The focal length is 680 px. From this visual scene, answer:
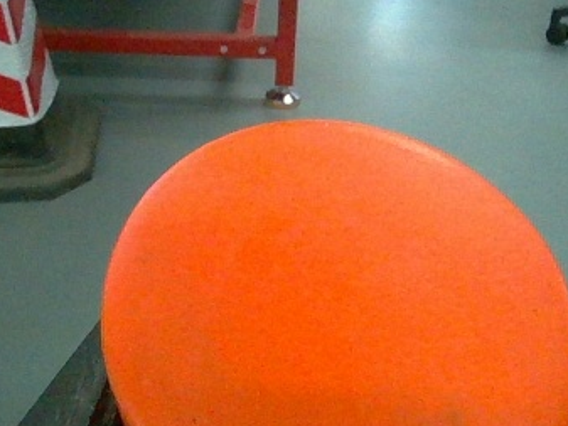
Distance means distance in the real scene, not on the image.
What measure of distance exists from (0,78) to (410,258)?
3.764 ft

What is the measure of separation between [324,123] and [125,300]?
0.028 m

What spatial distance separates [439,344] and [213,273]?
22 millimetres

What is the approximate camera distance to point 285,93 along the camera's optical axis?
146.6cm

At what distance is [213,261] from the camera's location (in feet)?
0.212

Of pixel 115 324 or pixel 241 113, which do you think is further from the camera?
pixel 241 113

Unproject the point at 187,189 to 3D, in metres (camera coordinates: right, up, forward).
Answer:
(-0.010, 0.002, 0.069)

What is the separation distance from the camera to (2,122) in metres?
1.115

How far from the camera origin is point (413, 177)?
0.069 metres

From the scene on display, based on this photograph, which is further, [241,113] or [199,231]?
[241,113]

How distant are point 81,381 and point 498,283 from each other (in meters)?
0.045

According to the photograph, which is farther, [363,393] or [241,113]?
[241,113]

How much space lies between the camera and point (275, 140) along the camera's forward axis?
0.071m

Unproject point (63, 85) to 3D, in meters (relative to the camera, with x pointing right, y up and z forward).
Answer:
(-0.507, 0.295, 1.508)

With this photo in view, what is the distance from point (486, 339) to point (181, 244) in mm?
30

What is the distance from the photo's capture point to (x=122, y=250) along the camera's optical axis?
0.222 ft

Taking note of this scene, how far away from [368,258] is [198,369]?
0.019 m

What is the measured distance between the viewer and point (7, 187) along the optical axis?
110.2cm

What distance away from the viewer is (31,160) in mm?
1153

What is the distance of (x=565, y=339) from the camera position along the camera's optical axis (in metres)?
0.066

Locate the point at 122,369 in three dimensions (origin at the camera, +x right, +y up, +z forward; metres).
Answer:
(-0.015, -0.015, 0.063)
